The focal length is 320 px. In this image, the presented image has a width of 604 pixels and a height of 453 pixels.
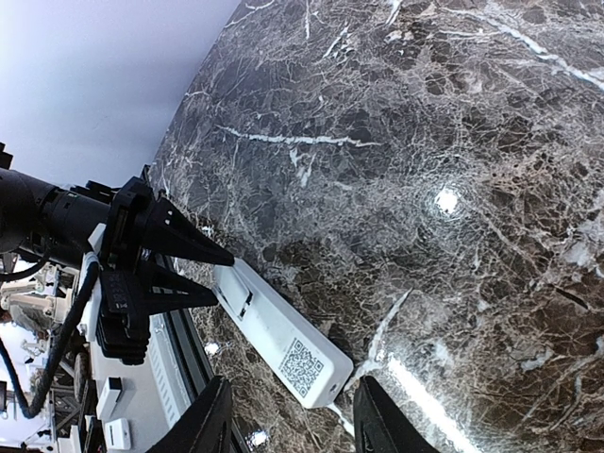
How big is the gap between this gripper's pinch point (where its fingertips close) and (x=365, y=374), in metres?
0.089

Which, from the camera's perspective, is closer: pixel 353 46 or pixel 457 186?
pixel 457 186

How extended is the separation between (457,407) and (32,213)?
27.6cm

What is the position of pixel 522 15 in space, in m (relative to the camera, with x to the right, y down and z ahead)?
(0.143, -0.132, 0.136)

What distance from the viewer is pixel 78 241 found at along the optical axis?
192 mm

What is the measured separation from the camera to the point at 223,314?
287mm

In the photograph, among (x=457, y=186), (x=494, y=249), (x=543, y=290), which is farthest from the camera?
(x=457, y=186)

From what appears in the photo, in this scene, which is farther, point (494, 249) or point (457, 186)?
point (457, 186)

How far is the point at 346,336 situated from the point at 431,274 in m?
0.064

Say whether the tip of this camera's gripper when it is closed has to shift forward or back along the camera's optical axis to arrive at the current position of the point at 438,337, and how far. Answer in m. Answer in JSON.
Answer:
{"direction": "forward", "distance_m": 0.049}

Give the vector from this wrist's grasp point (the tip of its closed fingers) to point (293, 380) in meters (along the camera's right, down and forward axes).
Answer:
(0.000, 0.038, 0.083)

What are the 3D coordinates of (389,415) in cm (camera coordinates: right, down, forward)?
(2.4, 4.7, 6.8)

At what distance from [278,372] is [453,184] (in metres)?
0.150

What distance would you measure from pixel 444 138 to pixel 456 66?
5.3cm

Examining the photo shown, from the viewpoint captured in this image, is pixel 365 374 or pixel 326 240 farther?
pixel 326 240

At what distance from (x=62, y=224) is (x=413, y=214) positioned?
23.0cm

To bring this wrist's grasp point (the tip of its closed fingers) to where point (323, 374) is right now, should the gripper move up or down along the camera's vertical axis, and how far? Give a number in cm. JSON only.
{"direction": "down", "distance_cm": 2.8}

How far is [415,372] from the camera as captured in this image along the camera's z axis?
146 millimetres

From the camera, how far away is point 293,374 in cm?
17.8

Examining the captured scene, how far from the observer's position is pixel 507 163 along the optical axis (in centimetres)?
13.7

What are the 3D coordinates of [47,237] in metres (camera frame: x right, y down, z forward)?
(-0.177, 0.007, 0.187)

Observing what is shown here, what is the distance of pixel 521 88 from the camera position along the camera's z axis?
0.442 ft

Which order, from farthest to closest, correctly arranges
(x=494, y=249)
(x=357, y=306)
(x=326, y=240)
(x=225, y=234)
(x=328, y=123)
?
(x=225, y=234) > (x=328, y=123) > (x=326, y=240) > (x=357, y=306) > (x=494, y=249)

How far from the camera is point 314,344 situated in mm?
174

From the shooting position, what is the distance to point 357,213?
0.666ft

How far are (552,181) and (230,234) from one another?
26.8 cm

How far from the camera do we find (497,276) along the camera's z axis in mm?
129
